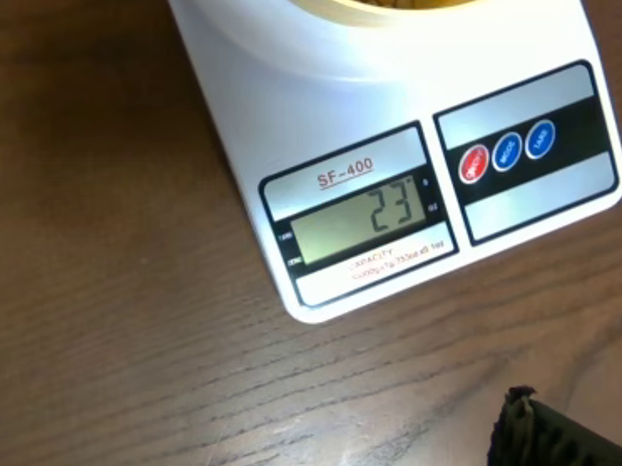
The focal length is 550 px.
1. Which of point (410, 146) or point (609, 334) is the shorter distance from the camera? Tell me briefly.
That's point (410, 146).
2. Depth estimate for point (156, 236), please. Answer in m. No need to be exact. Tell me briefly.
Point (156, 236) sits about 0.22 m away.
3. Checking: how far is point (20, 261) from my camera right now? Answer in m. No need to be exact. Tell me briefly.
Point (20, 261) sits about 0.21 m away.
4. Find the depth of point (50, 189). Answer in m. No need to be exact. Tell me briefly.
0.21 m from the camera.
5. If you stretched a string from point (20, 261) straight to point (609, 334), how long would it be? Answer in m. No need to be exact. Tell me briefly.
They're about 0.26 m apart.
6. Is point (560, 324) out past 0.63 m from the camera? Yes or no?
No.
7. Give the depth of point (311, 379) relative to the camera. Answer in m. No need to be exact. Tell me briefly.
0.23 m, roughly.
